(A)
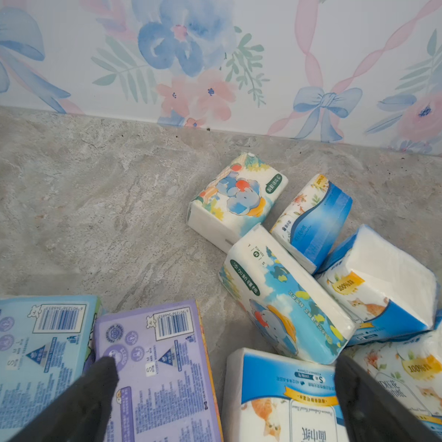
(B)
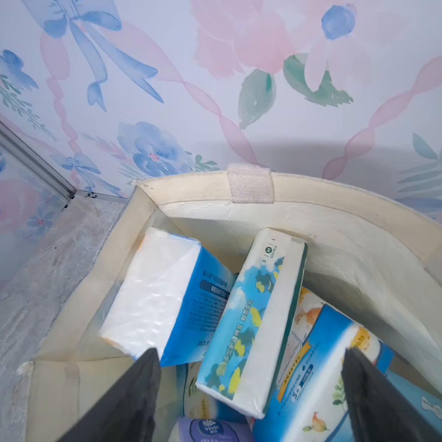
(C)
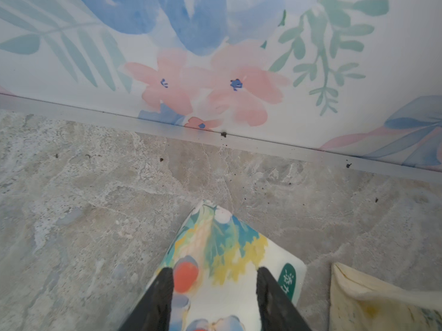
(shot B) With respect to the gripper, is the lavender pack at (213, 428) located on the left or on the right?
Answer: Left
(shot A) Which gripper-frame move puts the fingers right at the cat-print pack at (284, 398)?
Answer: 5.1cm right, 14.0cm down, 6.8cm forward
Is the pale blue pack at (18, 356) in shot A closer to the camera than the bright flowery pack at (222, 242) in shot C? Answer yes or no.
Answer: No
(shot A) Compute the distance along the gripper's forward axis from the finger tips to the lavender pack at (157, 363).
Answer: 8.4cm
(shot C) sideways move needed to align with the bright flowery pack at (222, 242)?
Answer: 0.4cm right
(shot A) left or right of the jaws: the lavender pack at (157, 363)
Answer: Left
